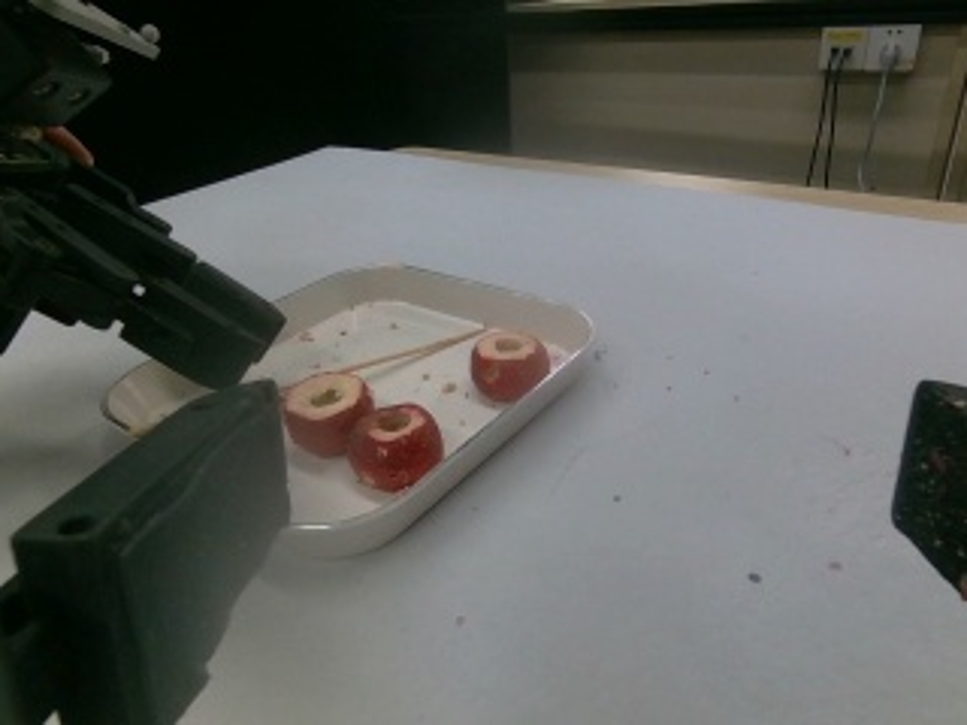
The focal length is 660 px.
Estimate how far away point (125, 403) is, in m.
0.25
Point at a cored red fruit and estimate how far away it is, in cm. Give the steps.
Location: (397, 445)
Opposite edges: (355, 467), (436, 426)
Apparent size = sqrt((436 - 355)^2 + (467 - 426)^2) = 91 px
Real size ≈ 2.8 cm
Distance from the camera = focal length * real size / apparent size = 660 * 2.8 / 91 = 20.3 cm
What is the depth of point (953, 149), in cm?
125.9
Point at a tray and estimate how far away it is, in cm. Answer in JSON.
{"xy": [376, 309], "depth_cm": 32.7}
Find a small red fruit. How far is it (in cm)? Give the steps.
Location: (509, 354)
Opposite edges: (472, 367), (548, 367)
Apparent size = 548 - 472 = 76 px
Real size ≈ 2.8 cm
Distance from the camera = focal length * real size / apparent size = 660 * 2.8 / 76 = 24.3 cm
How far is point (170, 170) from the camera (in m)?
0.99
